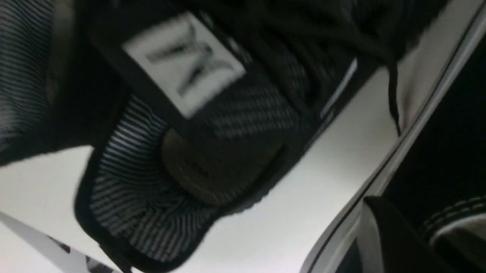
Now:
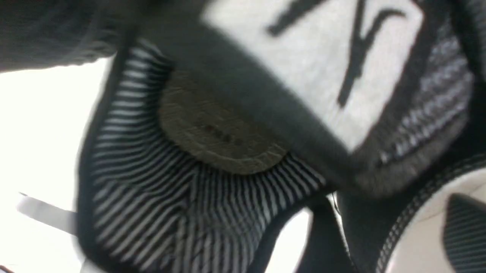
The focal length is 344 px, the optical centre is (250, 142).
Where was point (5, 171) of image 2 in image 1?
[83, 241]
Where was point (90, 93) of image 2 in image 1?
hidden
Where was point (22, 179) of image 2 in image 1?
[94, 247]
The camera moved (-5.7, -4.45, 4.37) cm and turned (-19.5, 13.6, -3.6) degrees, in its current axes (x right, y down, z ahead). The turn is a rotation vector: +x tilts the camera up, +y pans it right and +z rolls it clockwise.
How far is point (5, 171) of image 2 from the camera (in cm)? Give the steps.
Match in image 1: (83, 241)
Lens distortion: small
With the camera's turn undone = (83, 241) rotated by (19.5, -13.6, 3.6) degrees = (-28, 112)
Parallax in y = 112 − 171 = -59 px
Pixels from centre = 112 − 142 = -30 px
Depth = (focal length × move down − pixels from centre × move ahead) ÷ parallax = (344 × (-4.45) − (-30) × 4.37) ÷ (-59) = (-1530.8 − (-131.1)) ÷ (-59) = -1399.7 ÷ (-59) = 23.7 cm
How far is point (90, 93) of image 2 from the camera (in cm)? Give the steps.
Match in image 1: hidden, so can't triangulate
Estimated depth ≈ 19.8 cm
